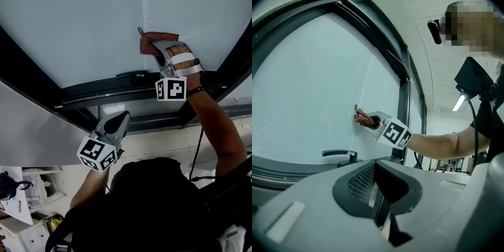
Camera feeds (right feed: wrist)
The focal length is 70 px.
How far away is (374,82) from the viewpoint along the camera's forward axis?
400 mm

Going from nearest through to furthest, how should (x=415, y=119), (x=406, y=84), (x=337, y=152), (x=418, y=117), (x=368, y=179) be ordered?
1. (x=368, y=179)
2. (x=337, y=152)
3. (x=406, y=84)
4. (x=415, y=119)
5. (x=418, y=117)

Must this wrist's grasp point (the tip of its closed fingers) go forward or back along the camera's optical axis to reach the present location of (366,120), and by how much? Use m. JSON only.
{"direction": "forward", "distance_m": 0.172}

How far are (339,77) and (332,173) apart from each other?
0.32m

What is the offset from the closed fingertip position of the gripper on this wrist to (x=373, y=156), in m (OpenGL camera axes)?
(-0.031, -0.124, -0.301)

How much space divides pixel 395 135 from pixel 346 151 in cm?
16.6

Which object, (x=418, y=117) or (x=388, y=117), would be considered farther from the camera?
(x=418, y=117)

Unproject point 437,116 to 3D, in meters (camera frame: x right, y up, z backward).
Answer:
(2.716, 0.453, -2.885)

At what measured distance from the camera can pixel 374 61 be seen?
1.278 feet

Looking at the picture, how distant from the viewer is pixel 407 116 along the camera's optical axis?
0.60 metres

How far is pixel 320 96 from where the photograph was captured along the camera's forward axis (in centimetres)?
19.9

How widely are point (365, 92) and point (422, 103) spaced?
2.35 m

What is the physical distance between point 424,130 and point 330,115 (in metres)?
2.29

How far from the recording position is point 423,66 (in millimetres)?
1191

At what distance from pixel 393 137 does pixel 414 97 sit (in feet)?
4.69

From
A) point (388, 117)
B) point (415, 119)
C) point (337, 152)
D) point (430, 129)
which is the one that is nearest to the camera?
point (337, 152)

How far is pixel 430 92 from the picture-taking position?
6.434 feet

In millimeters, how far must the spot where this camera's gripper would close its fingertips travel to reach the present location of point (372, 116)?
204

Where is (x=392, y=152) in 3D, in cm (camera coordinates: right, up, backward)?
(11.9, -21.6, -58.5)

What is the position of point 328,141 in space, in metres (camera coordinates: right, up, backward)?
(-0.174, -0.053, -0.228)

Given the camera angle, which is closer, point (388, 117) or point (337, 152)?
point (337, 152)

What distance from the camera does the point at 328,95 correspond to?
8.73 inches

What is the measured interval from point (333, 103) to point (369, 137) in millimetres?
237

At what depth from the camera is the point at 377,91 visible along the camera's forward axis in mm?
424

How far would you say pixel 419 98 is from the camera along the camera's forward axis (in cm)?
180.5

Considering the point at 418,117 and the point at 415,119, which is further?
the point at 418,117

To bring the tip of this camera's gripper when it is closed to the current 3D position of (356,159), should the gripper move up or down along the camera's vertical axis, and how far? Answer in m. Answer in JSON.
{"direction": "down", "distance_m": 0.076}
